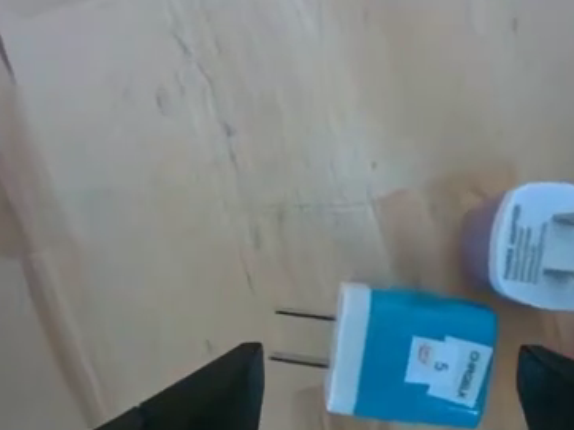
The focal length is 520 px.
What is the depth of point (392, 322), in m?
0.130
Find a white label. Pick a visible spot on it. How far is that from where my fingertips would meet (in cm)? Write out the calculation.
Where the fingertips would meet: pixel (392, 363), depth ≈ 11.0 cm
White label: pixel (459, 387), depth ≈ 13.0 cm
Ahead = object depth - fingertip depth = 13.0 - 11.0 = 2.0 cm
Right of the fingertips ≈ 1.9 cm
Down from the fingertips ≈ 1.0 cm
Total distance = √(ahead² + right² + down²) = √(2.0² + 1.9² + 1.0²) = 2.9 cm
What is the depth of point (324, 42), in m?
0.178
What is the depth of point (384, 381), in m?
0.130
